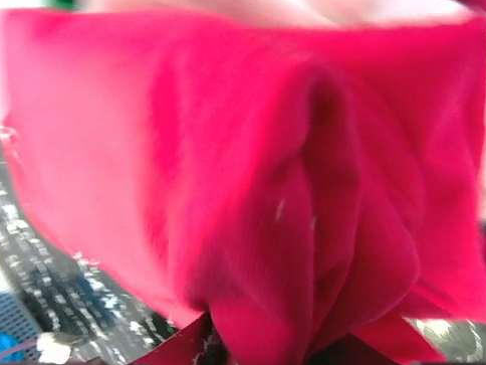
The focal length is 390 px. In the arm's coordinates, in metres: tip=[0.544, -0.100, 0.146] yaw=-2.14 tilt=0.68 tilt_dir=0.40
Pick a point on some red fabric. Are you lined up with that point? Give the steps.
Red fabric: at (275, 182)
Spot straight below the gripper: (383, 186)
Offset right in the picture ≈ 0.025 m (as if seen from straight overhead; perspective puts the point's pixel left of the landing spot)
Offset up in the picture ≈ 0.059 m
Picture right, in the arm's axes = (cos(yaw), sin(yaw)) = (cos(-2.14), sin(-2.14)) = (-0.539, -0.842)
Picture up, in the arm's axes = (-sin(yaw), cos(yaw)) = (0.842, -0.539)
Move = offset right × picture right + offset up × picture up = 0.025 × (-0.539, -0.842) + 0.059 × (0.842, -0.539) = (0.036, -0.053) m
New position = tip + move = (0.544, -0.100) + (0.036, -0.053) = (0.580, -0.153) m
Distance to move = √(0.036² + (-0.053)²) = 0.064 m
Lined up (within 0.02 m)? 0.064 ≥ 0.02, so no
